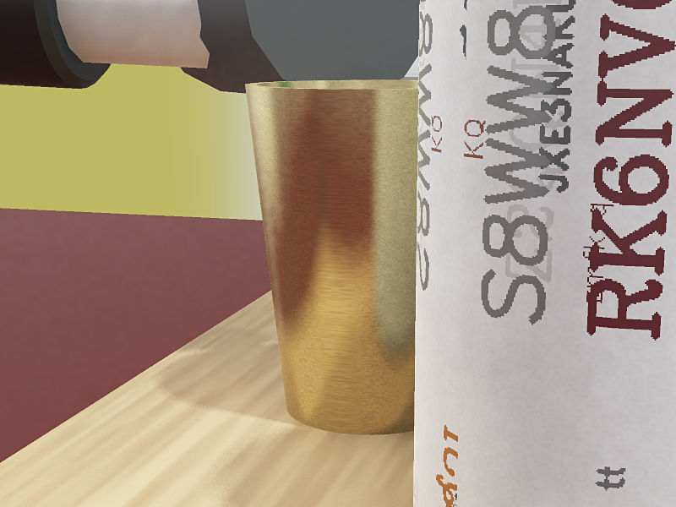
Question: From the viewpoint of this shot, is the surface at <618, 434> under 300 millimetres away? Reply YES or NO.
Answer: YES

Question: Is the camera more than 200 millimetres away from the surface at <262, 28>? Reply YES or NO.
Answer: YES

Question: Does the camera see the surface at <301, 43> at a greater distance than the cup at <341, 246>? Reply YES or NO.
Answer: YES

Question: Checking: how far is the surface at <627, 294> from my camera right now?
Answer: Close to 168 millimetres.

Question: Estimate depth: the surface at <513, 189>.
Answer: 174 millimetres.

